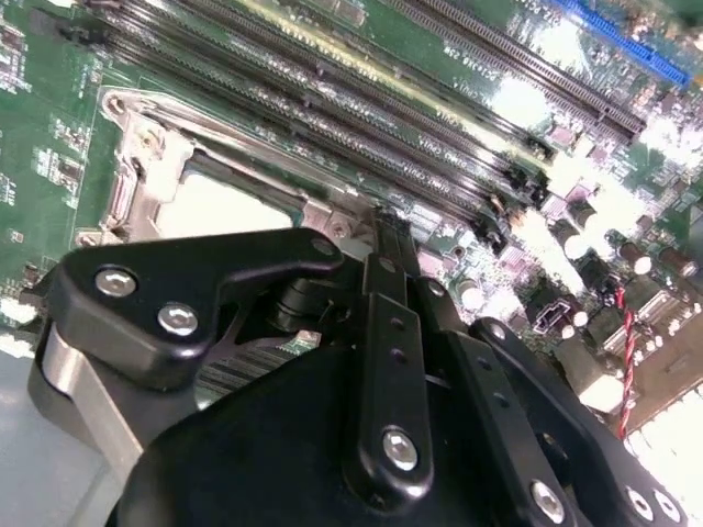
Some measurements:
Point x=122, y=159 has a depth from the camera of 14 cm.
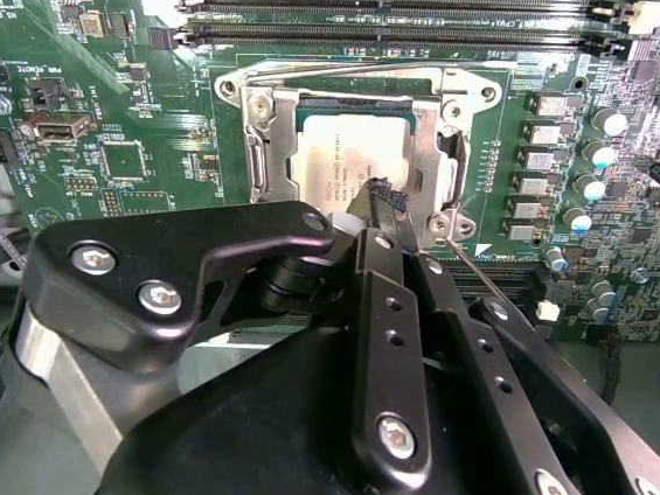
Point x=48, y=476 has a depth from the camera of 17 cm.
